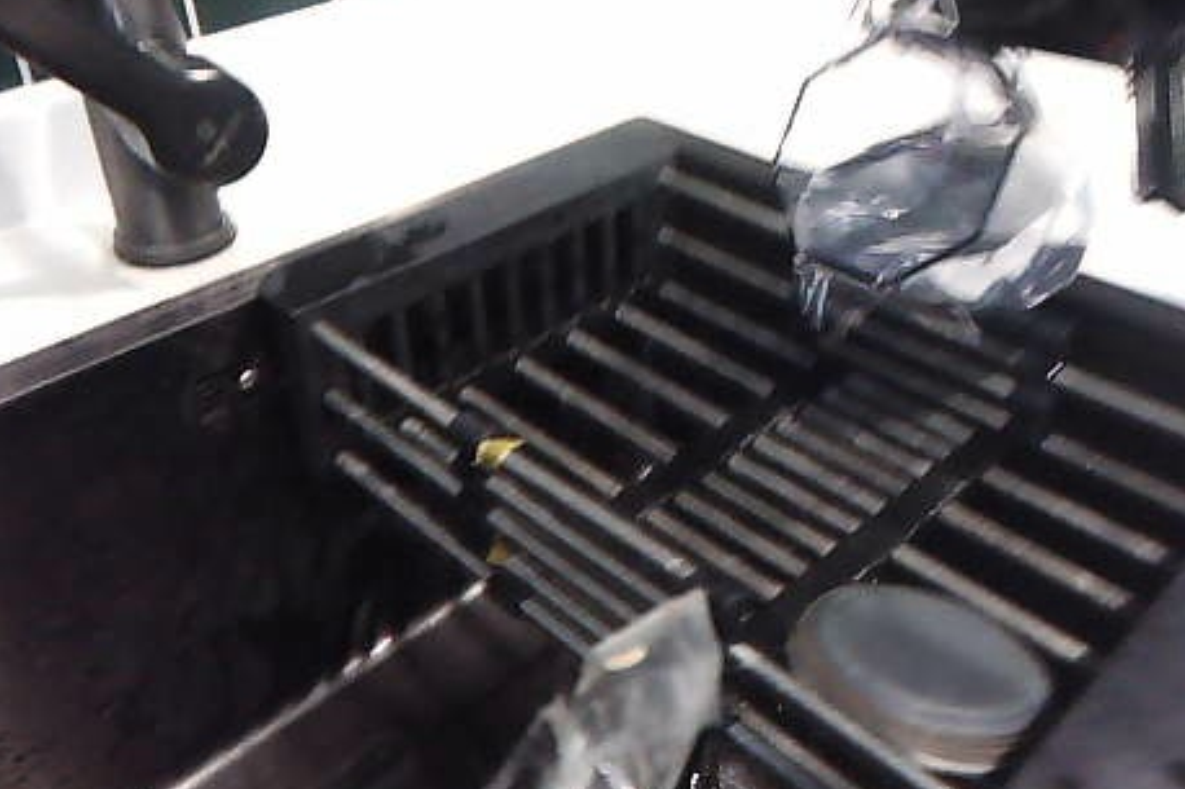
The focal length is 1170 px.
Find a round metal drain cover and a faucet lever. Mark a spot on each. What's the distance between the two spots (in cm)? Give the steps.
Round metal drain cover: at (917, 668), depth ≈ 36.2 cm
Faucet lever: at (97, 65), depth ≈ 38.2 cm
Gap in the image plane ≈ 32.3 cm
Depth gap = 38.2 - 36.2 = 2.0 cm
Total distance = √(gap in the image plane² + depth gap²) = √(32.3² + 2.0²) = 32.4 cm
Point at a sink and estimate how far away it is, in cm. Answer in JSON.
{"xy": [705, 443], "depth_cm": 48.8}
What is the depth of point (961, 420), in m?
0.489
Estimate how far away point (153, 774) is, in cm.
49.5
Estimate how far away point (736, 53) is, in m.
0.704
